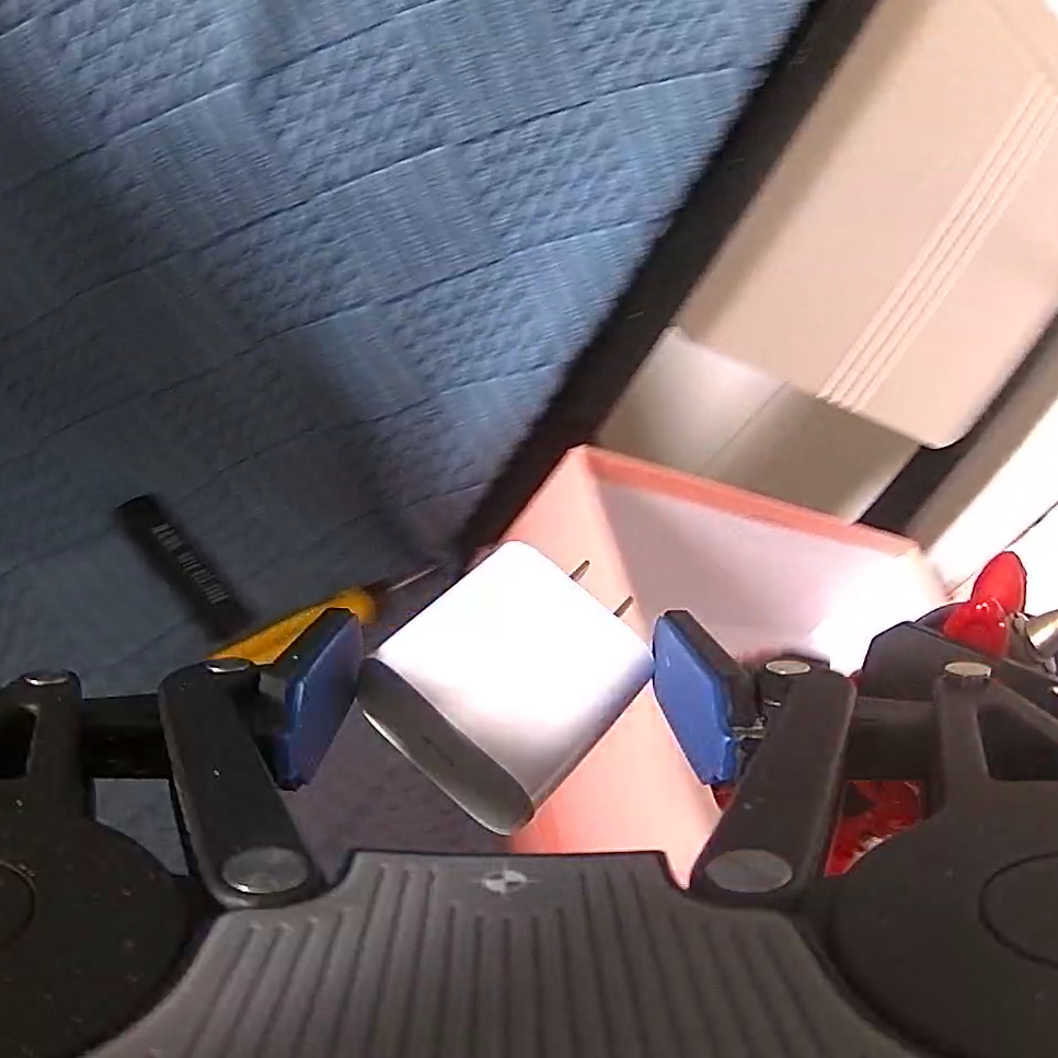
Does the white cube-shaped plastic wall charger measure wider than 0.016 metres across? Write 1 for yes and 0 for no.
1
